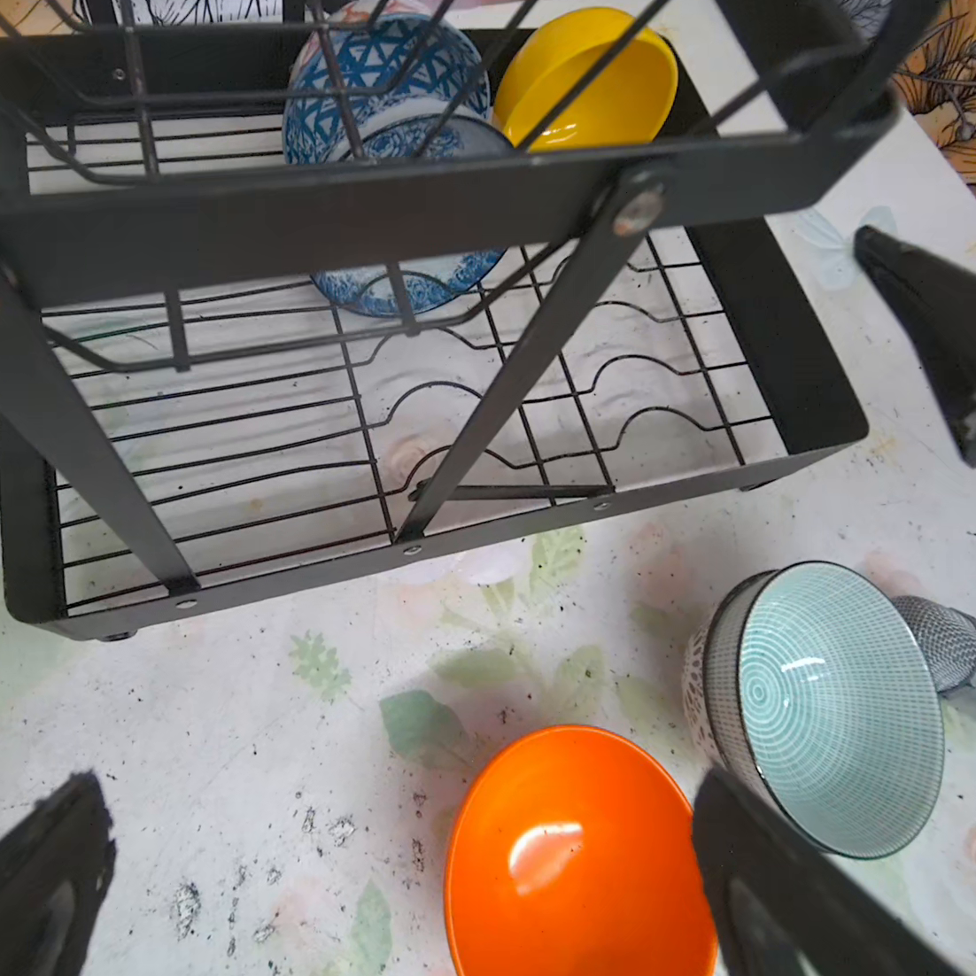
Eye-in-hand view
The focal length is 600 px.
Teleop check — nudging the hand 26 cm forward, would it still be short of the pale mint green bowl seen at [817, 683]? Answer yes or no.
no
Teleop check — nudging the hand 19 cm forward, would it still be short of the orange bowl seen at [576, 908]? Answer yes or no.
no
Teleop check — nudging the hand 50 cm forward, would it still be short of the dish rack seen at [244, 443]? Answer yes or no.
no
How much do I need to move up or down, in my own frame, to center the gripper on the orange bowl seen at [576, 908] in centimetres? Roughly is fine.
down 19 cm
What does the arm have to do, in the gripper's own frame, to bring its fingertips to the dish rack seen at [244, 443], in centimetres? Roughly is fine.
left 8 cm, then down 4 cm, then forward 23 cm
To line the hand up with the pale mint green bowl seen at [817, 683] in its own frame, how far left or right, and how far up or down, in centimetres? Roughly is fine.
right 21 cm, then down 14 cm
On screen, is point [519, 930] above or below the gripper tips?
below
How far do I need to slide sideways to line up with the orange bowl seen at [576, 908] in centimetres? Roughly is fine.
right 8 cm
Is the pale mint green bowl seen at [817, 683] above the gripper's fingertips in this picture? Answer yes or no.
yes
